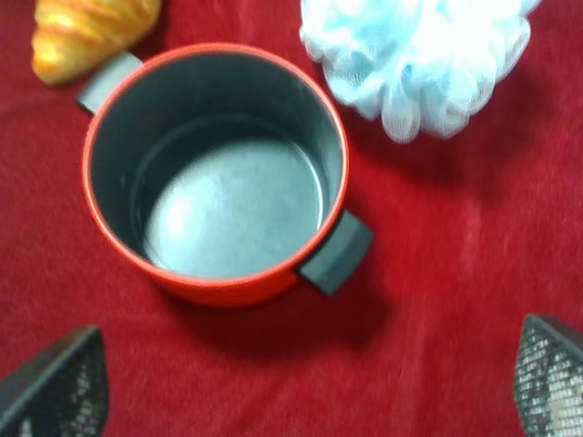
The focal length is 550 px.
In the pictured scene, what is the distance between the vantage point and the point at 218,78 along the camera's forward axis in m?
0.345

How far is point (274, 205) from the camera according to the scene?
36.6 centimetres

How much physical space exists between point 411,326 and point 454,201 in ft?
0.295

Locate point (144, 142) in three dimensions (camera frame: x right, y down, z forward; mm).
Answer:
(-96, -50, 361)

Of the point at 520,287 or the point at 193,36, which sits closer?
the point at 520,287

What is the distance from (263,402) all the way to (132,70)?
8.25 inches

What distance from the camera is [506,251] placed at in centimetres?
36.1

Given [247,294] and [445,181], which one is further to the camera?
[445,181]

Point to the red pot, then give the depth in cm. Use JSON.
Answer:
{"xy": [218, 172], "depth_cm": 37.3}

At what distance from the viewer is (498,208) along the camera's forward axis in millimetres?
371

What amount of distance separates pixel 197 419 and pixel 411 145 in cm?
22.5

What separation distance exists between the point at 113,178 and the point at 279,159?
10.8 cm

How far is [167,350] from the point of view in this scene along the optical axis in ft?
1.101

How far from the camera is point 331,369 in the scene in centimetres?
33.4

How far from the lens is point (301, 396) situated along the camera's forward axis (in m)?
0.329

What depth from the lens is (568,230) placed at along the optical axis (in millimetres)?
367

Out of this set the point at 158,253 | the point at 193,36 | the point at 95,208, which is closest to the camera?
the point at 95,208

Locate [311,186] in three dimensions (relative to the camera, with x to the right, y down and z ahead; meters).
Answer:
(0.012, -0.023, 0.371)
